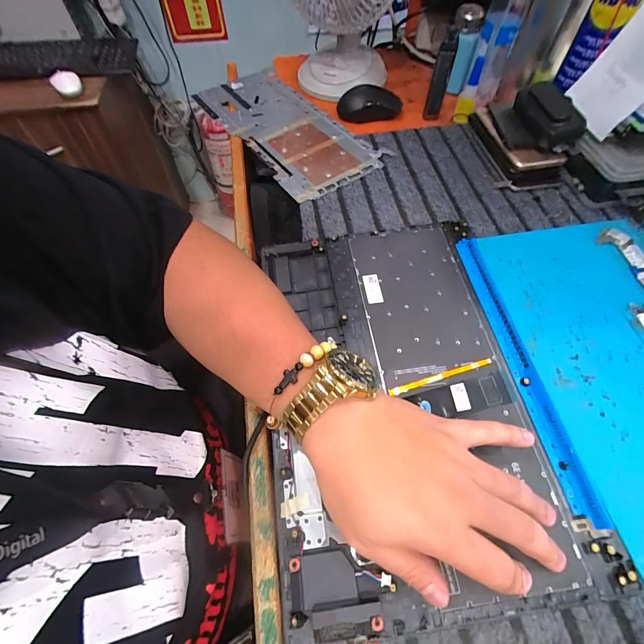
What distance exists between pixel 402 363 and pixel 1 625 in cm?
31.3

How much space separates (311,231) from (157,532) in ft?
1.113

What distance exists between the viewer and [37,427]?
8.17 inches

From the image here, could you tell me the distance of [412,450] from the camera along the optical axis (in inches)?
8.56

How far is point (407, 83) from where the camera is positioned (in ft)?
2.128

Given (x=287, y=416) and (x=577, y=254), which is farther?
(x=577, y=254)

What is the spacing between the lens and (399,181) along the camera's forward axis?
45.5 centimetres

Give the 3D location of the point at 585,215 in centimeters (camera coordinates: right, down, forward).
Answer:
(34.2, -13.8, 43.9)

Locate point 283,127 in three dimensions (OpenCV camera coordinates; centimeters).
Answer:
(-6.1, -31.1, 54.1)

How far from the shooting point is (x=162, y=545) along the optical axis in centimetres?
28.7

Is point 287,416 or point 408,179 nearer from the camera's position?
point 287,416

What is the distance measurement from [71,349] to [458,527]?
0.270 meters

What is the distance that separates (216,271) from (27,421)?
15.7cm

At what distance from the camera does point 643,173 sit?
397 mm

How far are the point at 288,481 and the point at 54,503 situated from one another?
15.3 centimetres

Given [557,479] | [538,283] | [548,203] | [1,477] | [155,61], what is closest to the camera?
[1,477]

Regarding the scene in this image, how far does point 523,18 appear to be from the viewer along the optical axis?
1.617 ft

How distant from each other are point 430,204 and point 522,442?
30.2cm

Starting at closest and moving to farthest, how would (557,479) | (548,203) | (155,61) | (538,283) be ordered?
1. (557,479)
2. (538,283)
3. (548,203)
4. (155,61)

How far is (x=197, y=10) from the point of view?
1315mm

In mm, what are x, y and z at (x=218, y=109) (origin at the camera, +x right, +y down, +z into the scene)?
(-174, -360, 572)

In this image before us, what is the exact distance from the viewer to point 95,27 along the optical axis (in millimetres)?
1106

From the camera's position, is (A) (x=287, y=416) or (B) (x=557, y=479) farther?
(B) (x=557, y=479)
